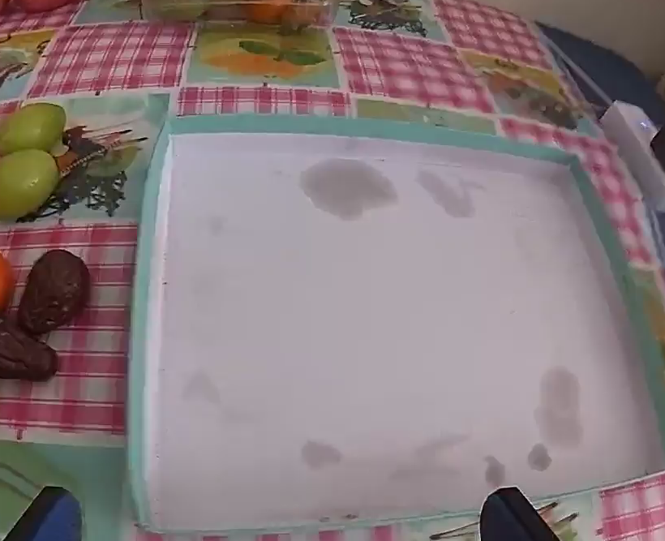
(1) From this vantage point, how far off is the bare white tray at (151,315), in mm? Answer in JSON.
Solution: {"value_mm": 233}
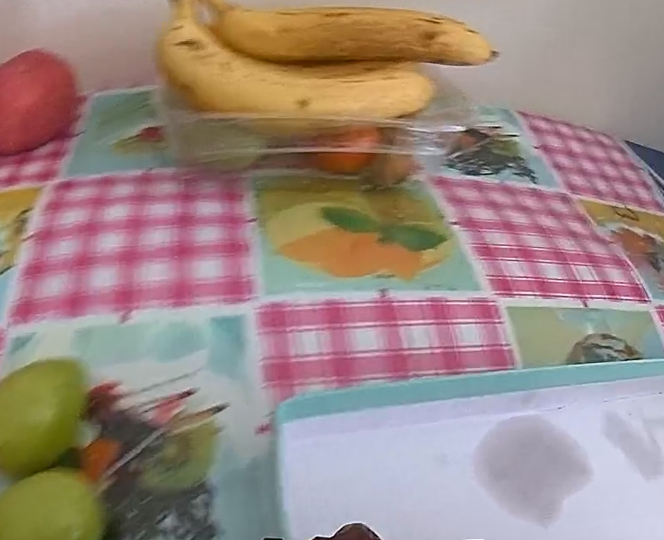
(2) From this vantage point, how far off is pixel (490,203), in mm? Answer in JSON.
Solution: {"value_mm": 338}
